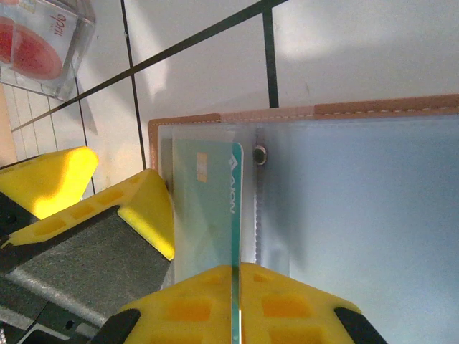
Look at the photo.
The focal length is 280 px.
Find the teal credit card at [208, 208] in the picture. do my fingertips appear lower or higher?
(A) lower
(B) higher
(A) lower
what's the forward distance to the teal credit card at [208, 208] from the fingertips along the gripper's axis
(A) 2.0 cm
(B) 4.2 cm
(A) 2.0 cm
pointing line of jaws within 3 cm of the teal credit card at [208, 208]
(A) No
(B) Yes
(B) Yes
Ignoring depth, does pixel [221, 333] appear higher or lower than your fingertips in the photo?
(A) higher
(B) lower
(B) lower
